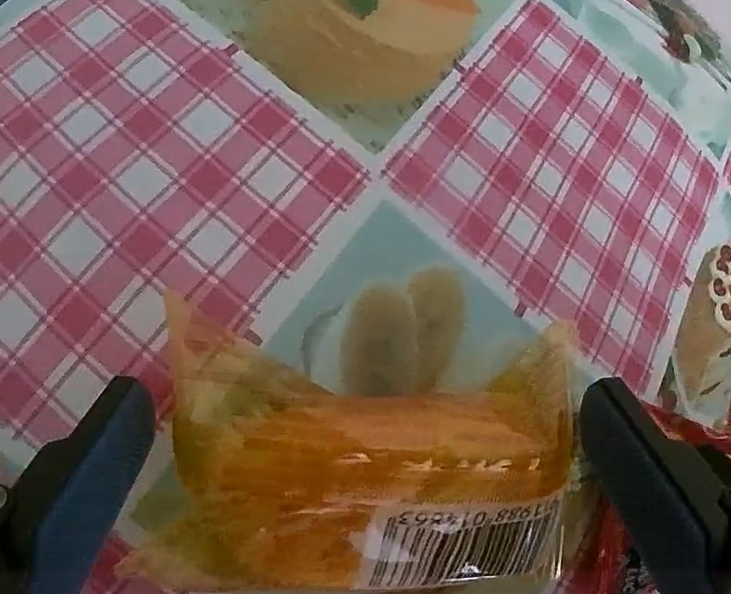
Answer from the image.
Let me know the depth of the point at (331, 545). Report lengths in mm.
96 mm
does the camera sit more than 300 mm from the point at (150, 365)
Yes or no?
no
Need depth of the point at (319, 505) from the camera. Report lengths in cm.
9.4 cm
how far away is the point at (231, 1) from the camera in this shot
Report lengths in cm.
16.4 cm
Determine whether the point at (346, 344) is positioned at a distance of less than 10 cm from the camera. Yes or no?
no
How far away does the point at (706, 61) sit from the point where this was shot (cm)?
22.7 cm
